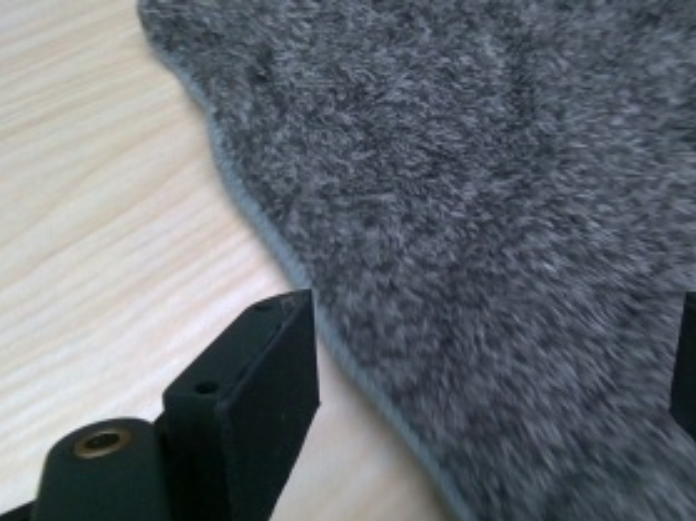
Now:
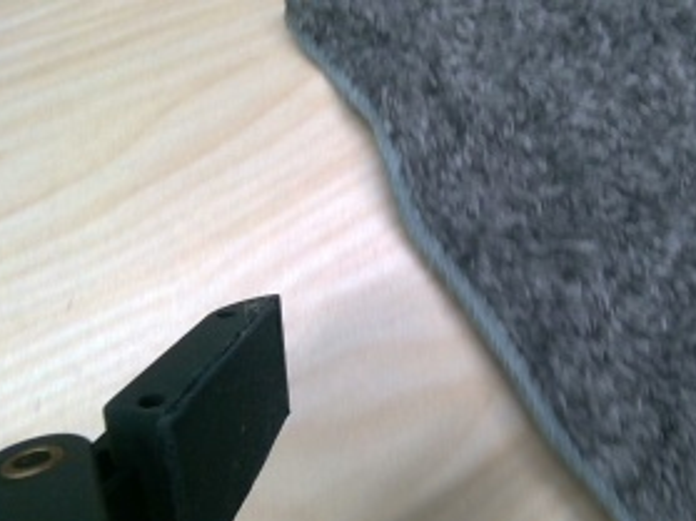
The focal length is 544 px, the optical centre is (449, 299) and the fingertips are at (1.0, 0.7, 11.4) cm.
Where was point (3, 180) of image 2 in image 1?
out of view
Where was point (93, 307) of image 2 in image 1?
[7, 368]
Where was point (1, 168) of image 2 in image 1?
out of view
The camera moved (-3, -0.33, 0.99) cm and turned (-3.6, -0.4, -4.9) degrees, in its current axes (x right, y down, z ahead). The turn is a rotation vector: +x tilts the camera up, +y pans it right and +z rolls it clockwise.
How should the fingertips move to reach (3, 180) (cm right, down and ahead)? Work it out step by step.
In image 1: out of view, so can't triangulate
Estimated depth ≈ 16.1 cm
Right of the camera ≈ -13.4 cm
Down from the camera ≈ -3.6 cm
From the fingertips = (right, down, depth) − fingertips = (-13.4, -3.6, 16.1) − (1.0, 0.7, 11.4) = (-14.4, -4.3, 4.7) cm
Between the fingers? no
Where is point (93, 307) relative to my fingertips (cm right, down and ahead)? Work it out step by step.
In image 1: (7, 368)
Lens distortion: small
Corrected for the turn = (7, 368) rotated by (3.6, 0.4, 4.9) degrees = (12, 296)
Disparity in x = 12 − 93 = -81 px
Pixels from centre = 12 − 449 = -437 px
Depth = (focal length × move right − pixels from centre × move ahead) / disparity = (544 × (-3) − (-437) × 0.99) / (-81) = (-1632 − (-432.63)) / (-81) = -1199.37 / (-81) = 14.8 cm
Right of the camera = (x − centre x) × depth / focal length = (93 − 449) × 14.8 / 544 = -9.7 cm
Down from the camera = (y − centre y) × depth / focal length = (307 − 299) × 14.8 / 544 = 0.2 cm
From the fingertips = (right, down, depth) − fingertips = (-9.7, 0.2, 14.8) − (1.0, 0.7, 11.4) = (-10.7, -0.5, 3.4) cm
Between the fingers? no
